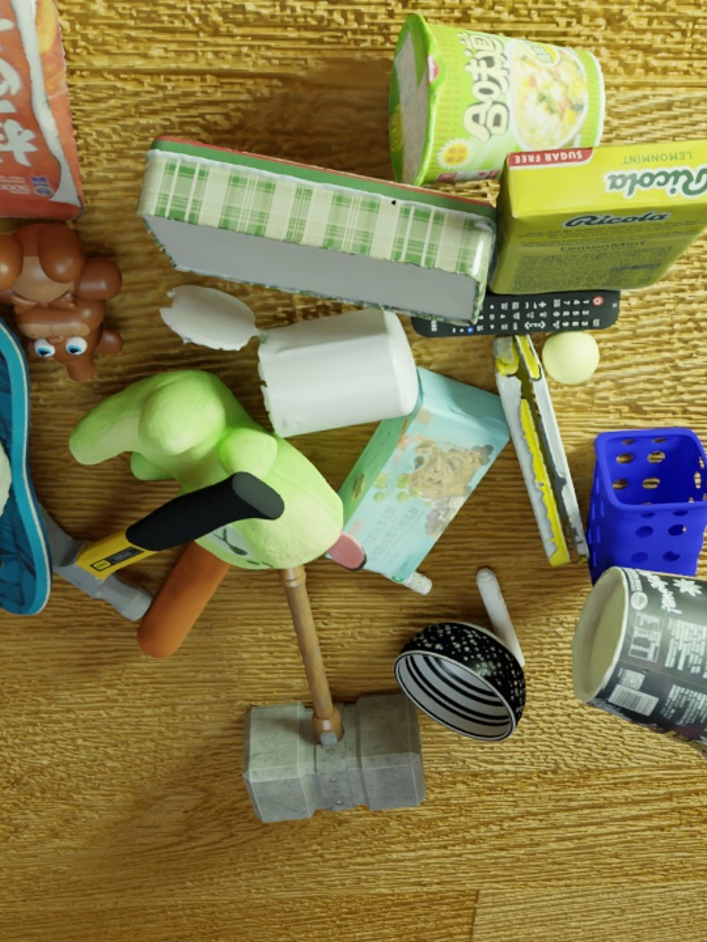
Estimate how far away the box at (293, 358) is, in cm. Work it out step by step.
Endpoints: (164, 323), (414, 357)
Real size: about 17.0 cm
Apparent size = sqrt((414 - 164)^2 + (357 - 323)^2) = 252 px
Focal length: about 1200 px
Depth = focal length * real size / apparent size = 1200 * 17.0 / 252 = 81.0 cm
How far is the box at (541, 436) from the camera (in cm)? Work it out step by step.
Endpoints: (510, 336), (569, 563)
Real size: about 17.6 cm
Apparent size = sqrt((569 - 510)^2 + (563 - 336)^2) = 235 px
Depth = focal length * real size / apparent size = 1200 * 17.6 / 235 = 89.9 cm
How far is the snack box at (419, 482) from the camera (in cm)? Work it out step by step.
Endpoints: (466, 383), (367, 571)
Real size: about 16.2 cm
Apparent size = sqrt((466 - 367)^2 + (571 - 383)^2) = 212 px
Depth = focal length * real size / apparent size = 1200 * 16.2 / 212 = 91.7 cm
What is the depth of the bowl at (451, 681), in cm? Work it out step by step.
Endpoints: (396, 681), (526, 681)
Real size: about 11.5 cm
Apparent size = 526 - 396 = 130 px
Depth = focal length * real size / apparent size = 1200 * 11.5 / 130 = 106.2 cm
